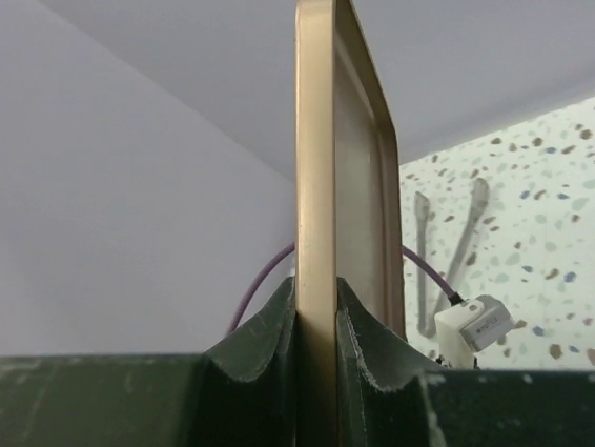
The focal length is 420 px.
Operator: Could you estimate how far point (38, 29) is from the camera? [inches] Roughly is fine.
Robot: About 32 in
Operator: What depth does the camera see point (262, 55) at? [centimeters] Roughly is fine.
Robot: About 78 cm
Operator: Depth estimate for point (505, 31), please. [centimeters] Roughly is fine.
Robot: About 60 cm
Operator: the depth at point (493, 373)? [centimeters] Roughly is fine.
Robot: About 3 cm
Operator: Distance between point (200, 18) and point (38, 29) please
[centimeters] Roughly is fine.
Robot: About 33 cm
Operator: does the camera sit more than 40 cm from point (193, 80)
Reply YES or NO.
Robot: YES
